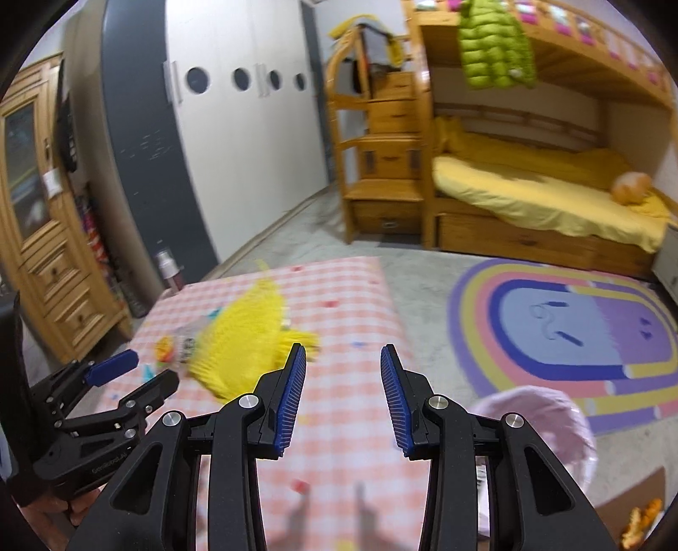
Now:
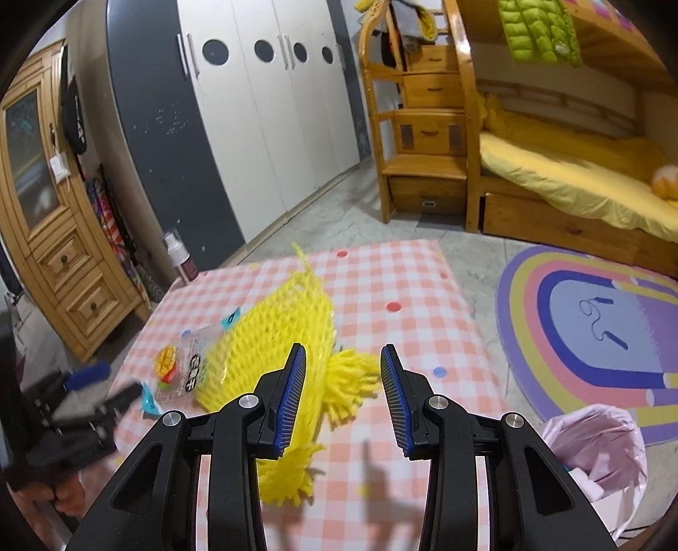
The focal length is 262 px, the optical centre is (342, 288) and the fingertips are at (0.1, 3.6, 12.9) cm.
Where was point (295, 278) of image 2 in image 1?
[260, 284]
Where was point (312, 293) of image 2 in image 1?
[273, 296]
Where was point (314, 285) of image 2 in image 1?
[274, 289]
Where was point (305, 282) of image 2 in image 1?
[267, 287]
